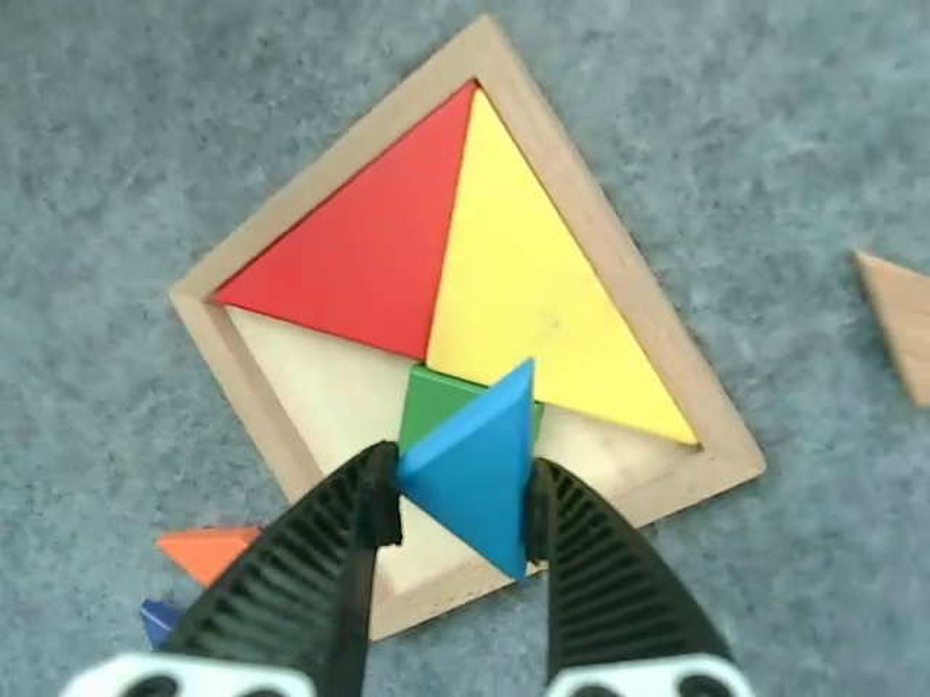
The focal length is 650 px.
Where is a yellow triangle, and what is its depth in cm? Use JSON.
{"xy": [538, 305], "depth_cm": 15.4}
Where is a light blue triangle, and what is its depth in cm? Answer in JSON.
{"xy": [480, 465], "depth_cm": 11.6}
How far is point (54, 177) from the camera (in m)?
0.21
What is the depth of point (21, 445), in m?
0.24
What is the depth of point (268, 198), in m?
0.18
